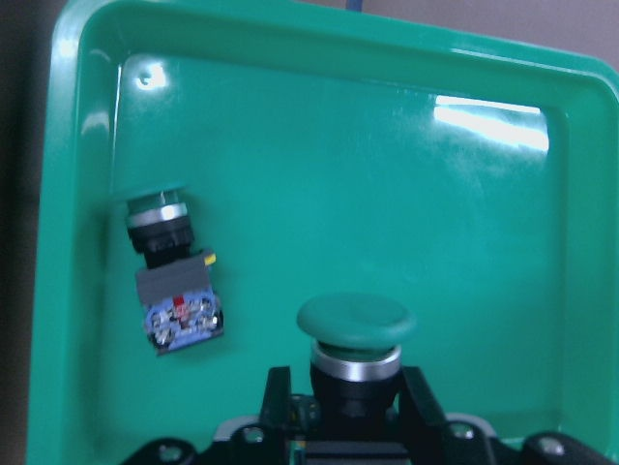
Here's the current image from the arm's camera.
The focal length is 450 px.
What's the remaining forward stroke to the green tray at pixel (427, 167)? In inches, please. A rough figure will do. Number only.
5
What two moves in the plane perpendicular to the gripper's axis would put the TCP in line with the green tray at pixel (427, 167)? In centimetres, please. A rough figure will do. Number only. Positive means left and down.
-6, -9
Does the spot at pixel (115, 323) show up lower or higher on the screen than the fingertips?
higher
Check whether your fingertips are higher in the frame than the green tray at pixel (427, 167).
no
